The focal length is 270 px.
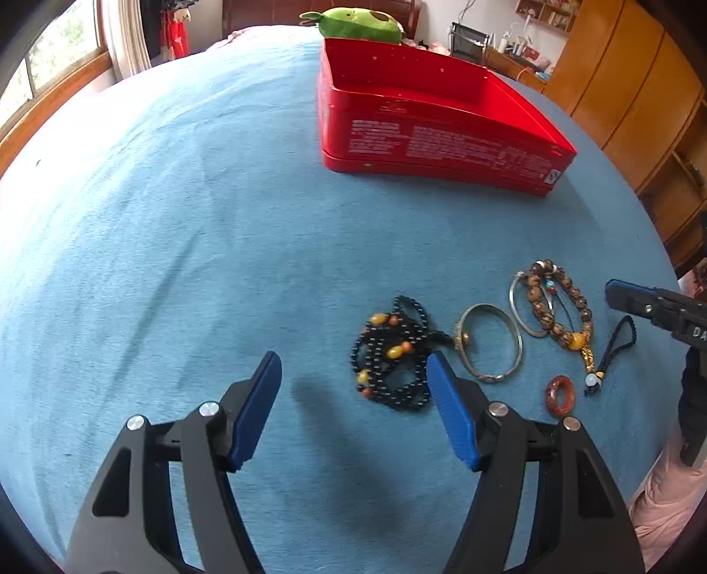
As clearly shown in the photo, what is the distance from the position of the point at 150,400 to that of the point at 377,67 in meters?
0.43

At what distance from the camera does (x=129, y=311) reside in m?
0.13

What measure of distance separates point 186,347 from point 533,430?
0.529ft

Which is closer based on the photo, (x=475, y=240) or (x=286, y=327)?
(x=286, y=327)

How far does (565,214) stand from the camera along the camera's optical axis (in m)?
0.23

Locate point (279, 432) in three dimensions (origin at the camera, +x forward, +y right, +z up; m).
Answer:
(0.115, -0.036, -0.069)

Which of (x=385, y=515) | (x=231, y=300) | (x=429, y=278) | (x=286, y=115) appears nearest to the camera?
(x=385, y=515)

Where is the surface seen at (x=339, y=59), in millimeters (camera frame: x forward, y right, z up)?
(263, -21, 307)

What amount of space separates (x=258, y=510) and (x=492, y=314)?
17.7cm

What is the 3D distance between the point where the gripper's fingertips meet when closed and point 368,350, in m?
0.009

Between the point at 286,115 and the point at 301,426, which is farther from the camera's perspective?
the point at 286,115

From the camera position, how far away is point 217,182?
0.18m

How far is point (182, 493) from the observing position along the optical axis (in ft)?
0.29

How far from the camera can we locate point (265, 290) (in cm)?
14.5

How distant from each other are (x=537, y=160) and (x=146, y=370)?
33.8 cm

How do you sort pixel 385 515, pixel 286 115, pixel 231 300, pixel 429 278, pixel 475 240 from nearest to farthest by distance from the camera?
pixel 385 515, pixel 231 300, pixel 429 278, pixel 475 240, pixel 286 115

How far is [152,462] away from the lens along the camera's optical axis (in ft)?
0.17

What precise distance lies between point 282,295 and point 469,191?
17.6cm

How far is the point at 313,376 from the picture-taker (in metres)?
0.13

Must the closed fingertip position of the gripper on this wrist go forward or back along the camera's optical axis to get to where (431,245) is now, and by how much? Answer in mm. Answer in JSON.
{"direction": "forward", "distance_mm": 44}

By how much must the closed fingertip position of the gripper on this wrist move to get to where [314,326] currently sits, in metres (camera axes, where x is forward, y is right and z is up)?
(0.010, -0.021, 0.016)

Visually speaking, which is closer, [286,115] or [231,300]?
[231,300]

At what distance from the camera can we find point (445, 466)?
0.377ft

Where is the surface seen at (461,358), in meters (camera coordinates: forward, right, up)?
(0.143, 0.060, -0.038)

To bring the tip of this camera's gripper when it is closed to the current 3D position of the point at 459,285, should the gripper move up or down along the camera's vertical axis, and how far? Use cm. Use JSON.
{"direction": "up", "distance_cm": 3.8}

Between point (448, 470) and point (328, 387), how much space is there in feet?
0.26

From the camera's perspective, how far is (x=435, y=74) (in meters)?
0.29
